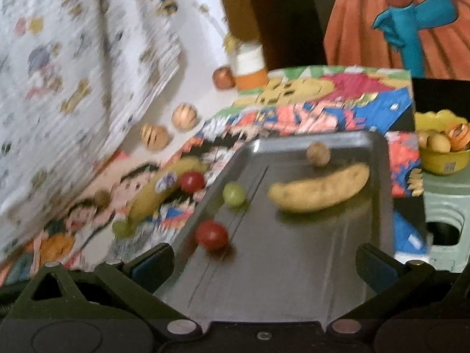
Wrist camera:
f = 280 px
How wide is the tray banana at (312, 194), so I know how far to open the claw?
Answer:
Looks like 3 cm.
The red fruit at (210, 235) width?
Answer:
Around 3 cm, I'd say.
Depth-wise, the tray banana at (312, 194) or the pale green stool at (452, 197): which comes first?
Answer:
The nearer one is the tray banana.
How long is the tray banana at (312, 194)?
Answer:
close to 10 cm
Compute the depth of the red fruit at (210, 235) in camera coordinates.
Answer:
26 cm, roughly.
